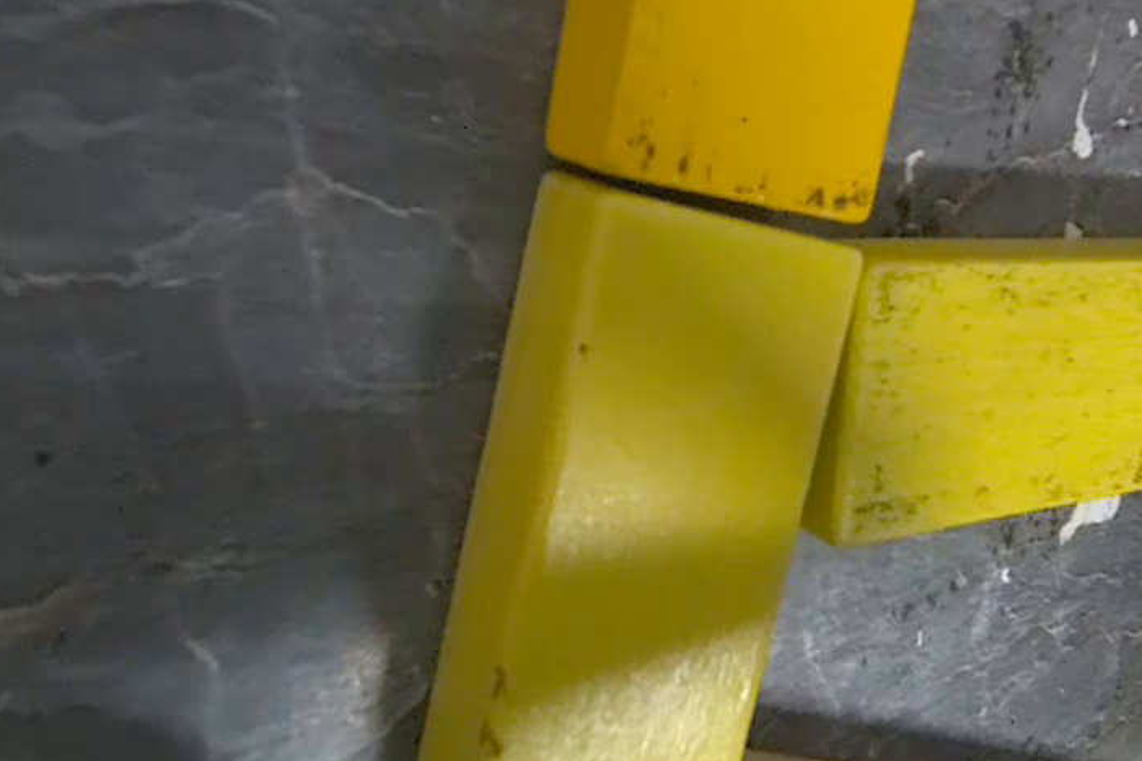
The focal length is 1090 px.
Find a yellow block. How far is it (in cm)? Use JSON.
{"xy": [676, 326], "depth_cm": 9.7}
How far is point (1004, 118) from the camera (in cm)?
13.3
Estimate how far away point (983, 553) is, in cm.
14.8
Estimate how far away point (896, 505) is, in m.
0.12
